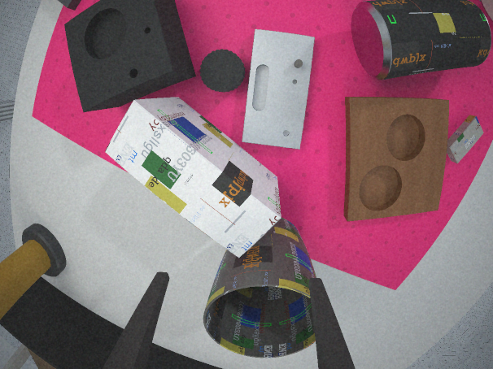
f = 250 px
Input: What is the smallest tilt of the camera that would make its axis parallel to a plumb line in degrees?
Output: 21
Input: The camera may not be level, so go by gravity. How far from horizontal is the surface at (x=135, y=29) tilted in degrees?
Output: 0
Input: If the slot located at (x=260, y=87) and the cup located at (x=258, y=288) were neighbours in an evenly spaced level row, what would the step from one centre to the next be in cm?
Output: 16.1
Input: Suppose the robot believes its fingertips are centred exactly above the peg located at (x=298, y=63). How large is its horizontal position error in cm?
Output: 13.1
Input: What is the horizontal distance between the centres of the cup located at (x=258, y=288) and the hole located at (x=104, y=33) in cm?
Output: 24.7
